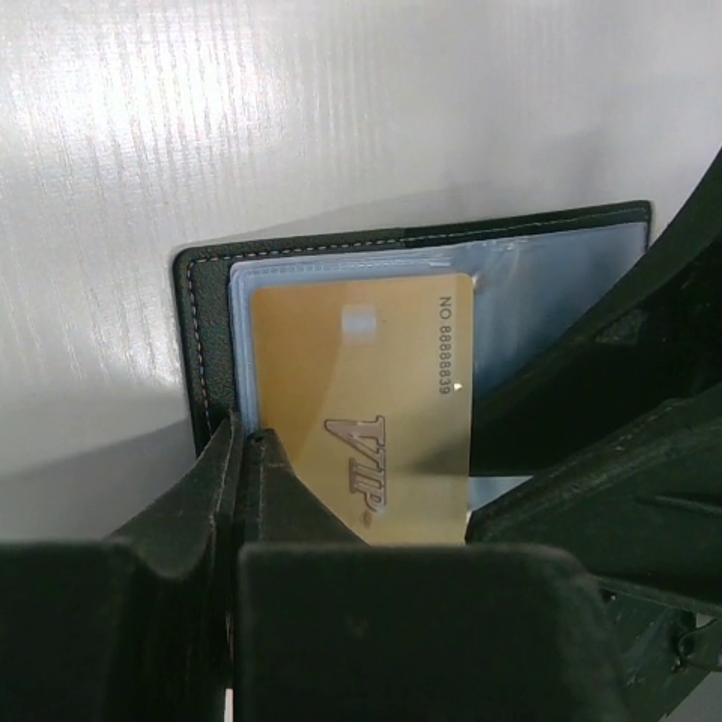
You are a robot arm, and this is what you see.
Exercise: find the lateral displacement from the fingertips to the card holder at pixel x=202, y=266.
The off-center distance of the card holder at pixel x=202, y=266 from the gripper centerline is 12mm left.
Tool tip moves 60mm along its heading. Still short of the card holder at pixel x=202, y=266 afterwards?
No
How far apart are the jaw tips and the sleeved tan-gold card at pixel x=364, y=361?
From the end effector fingertips to the sleeved tan-gold card at pixel x=364, y=361 it is 35mm.
